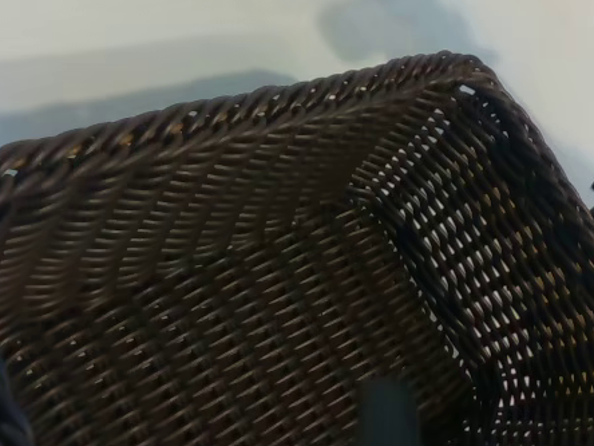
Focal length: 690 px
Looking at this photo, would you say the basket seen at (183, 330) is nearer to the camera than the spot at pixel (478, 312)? Yes.
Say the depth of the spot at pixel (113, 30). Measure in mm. Around 295 millimetres.
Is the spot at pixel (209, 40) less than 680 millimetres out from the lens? Yes.
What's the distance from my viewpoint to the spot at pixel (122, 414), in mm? Around 227 millimetres.
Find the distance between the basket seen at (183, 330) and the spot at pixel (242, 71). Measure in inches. Around 5.2 inches.
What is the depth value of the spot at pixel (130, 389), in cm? Around 23.1 centimetres.
